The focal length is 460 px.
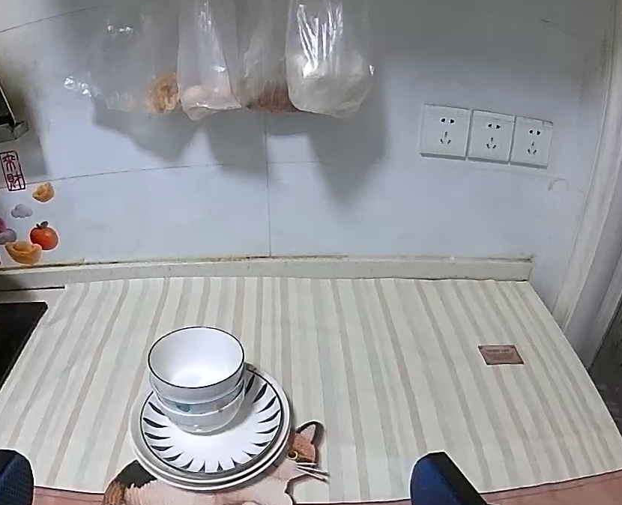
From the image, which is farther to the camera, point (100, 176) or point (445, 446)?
point (100, 176)

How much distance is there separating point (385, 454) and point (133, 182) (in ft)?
1.991

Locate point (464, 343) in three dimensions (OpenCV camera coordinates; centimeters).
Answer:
(26.6, 14.6, 75.6)

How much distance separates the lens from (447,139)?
30.79 inches

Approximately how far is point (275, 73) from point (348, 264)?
39.0 cm

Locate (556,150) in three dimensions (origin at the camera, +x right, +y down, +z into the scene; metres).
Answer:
(0.481, -0.210, 0.797)

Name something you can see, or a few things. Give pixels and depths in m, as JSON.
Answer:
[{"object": "desk", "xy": [411, 338], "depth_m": 0.761}]

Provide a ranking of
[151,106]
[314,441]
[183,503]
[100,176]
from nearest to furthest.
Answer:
[183,503] < [314,441] < [151,106] < [100,176]

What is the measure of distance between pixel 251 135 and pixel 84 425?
0.526 meters

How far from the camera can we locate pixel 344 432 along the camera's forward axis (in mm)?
587

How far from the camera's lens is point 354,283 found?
891mm

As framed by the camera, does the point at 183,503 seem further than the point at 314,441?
No

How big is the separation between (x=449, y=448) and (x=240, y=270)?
1.650ft

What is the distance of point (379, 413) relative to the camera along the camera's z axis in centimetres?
62.0

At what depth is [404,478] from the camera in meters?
0.526

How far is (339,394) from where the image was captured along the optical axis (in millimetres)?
647

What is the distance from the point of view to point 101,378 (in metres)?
0.644

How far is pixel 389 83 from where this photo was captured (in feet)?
2.384
